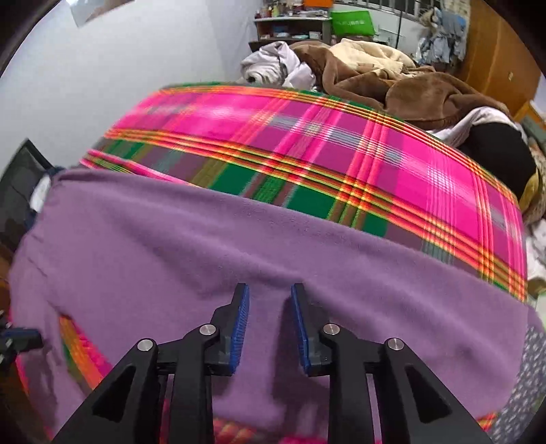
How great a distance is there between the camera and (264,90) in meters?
0.28

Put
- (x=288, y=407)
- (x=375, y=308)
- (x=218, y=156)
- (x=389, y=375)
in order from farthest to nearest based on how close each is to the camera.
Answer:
(x=218, y=156)
(x=375, y=308)
(x=288, y=407)
(x=389, y=375)

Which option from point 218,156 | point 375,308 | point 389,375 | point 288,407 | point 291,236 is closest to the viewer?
point 389,375

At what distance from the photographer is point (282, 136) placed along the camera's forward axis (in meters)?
0.21

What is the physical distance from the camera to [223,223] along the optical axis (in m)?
0.16

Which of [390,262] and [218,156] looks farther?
[218,156]

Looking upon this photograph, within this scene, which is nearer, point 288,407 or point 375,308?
point 288,407

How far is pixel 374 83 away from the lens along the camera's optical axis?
1.946 feet

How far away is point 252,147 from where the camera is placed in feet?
0.69

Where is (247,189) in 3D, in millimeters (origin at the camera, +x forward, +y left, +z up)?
(182, 21, 39)

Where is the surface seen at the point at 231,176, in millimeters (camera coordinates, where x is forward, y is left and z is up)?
(192, 38, 54)

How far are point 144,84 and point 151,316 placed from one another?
1.40 meters

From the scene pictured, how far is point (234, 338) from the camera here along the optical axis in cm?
7.7

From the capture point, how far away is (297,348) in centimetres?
11.3

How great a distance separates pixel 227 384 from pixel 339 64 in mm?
986

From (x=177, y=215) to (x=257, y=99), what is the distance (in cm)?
21.2

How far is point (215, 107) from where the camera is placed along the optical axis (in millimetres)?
265

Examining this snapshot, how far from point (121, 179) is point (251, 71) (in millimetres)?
764

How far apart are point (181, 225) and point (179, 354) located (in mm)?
119

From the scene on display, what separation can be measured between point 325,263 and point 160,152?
23.8cm

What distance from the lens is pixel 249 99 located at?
0.868ft

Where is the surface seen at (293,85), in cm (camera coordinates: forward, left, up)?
(65.0, -8.0, 56.4)

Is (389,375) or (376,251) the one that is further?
(376,251)
